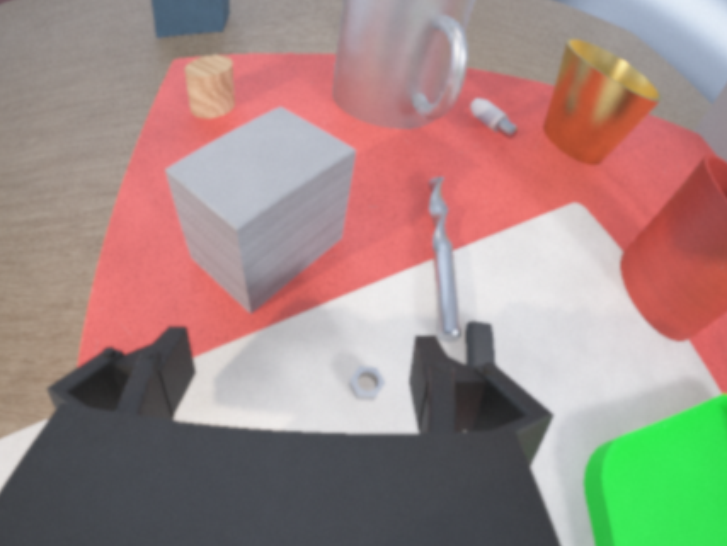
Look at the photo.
real distance the nut at (373, 376) to the mug at (400, 43):
194 millimetres
the nut at (373, 376) depth:
166 millimetres
the block at (263, 203) range from camera:
138 millimetres
the cylinder at (210, 85) depth estimate:
239 millimetres
measured depth of the mug at (400, 43):
222 millimetres
which farther point (99, 232) vs the plug at (479, 344):
Point (99, 232)
nearer to lens (point (249, 0) / point (11, 133)):
Point (11, 133)
